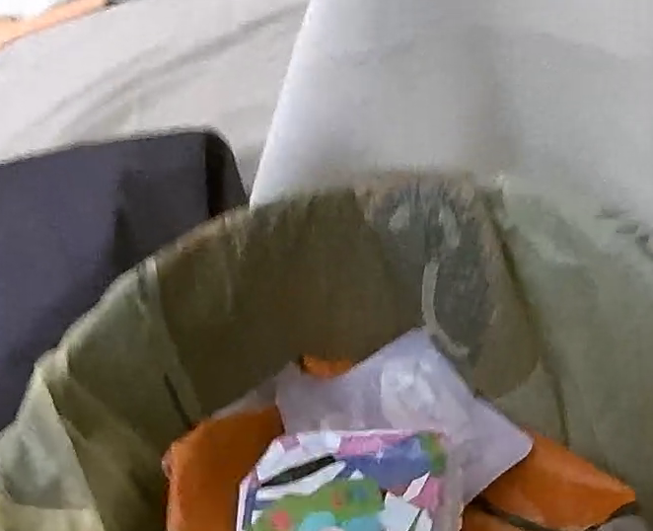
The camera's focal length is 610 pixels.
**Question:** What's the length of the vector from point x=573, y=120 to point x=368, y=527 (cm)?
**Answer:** 13.4 cm

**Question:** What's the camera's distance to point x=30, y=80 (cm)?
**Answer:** 63.1 cm

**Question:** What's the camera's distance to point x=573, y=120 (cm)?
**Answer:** 17.5 cm

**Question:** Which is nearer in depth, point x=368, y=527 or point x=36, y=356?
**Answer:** point x=368, y=527

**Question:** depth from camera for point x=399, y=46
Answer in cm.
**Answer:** 18.2 cm

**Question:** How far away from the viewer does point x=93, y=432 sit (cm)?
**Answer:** 16.7 cm

